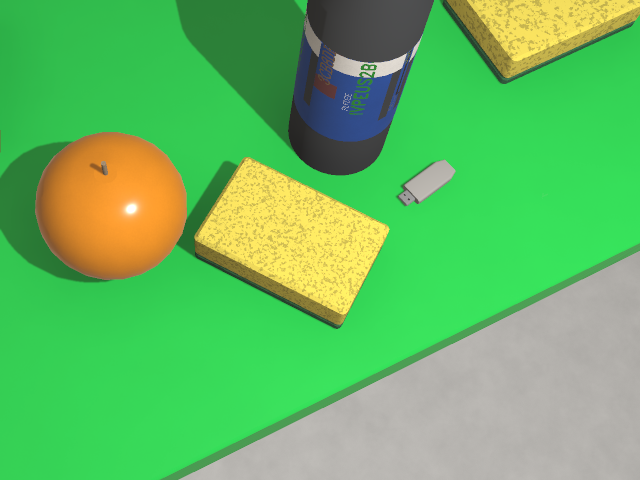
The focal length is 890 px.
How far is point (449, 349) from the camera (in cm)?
146.0
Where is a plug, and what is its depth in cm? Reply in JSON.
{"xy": [427, 182], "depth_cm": 53.7}
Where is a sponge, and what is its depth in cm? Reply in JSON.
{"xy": [290, 241], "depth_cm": 48.7}
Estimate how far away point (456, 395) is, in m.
1.429
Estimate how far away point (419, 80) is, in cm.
57.4
